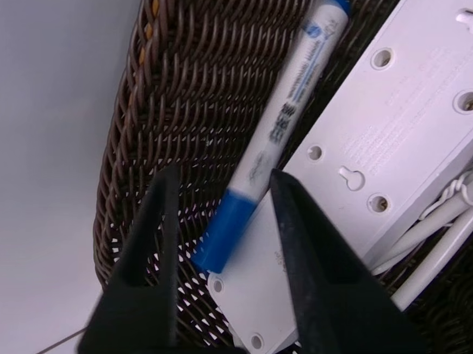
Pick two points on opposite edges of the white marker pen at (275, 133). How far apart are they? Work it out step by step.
Real size ≈ 1.6 cm
Endpoints: (257, 125), (287, 139)
Apparent size = sqrt((287 - 257)^2 + (139 - 125)^2) = 33 px
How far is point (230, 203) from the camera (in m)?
0.17
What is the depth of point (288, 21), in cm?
17.9
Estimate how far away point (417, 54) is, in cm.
12.0
